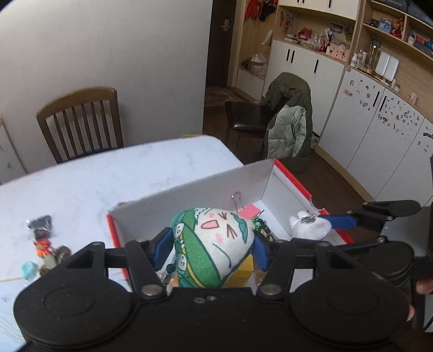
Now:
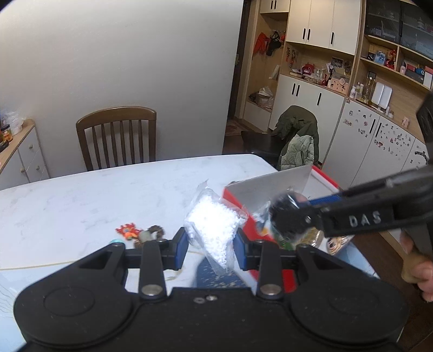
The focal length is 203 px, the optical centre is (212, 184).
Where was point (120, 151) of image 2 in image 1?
[86, 136]
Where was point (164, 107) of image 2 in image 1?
[130, 83]
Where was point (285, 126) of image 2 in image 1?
[274, 96]
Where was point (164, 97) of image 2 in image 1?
[129, 72]
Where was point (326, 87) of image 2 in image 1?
[324, 53]
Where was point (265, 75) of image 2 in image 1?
[258, 41]
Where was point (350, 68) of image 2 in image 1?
[351, 35]
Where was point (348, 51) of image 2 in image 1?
[349, 16]
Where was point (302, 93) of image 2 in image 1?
[297, 59]
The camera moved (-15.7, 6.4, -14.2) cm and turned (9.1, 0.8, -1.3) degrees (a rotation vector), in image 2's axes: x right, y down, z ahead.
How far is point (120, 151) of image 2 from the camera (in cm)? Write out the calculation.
In image 1: (86, 136)
Lens distortion: too large to triangulate
Depth ≈ 109.5 cm
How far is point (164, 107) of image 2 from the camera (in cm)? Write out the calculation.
In image 1: (130, 83)
Lens distortion: too large to triangulate
Depth ≈ 115.0 cm
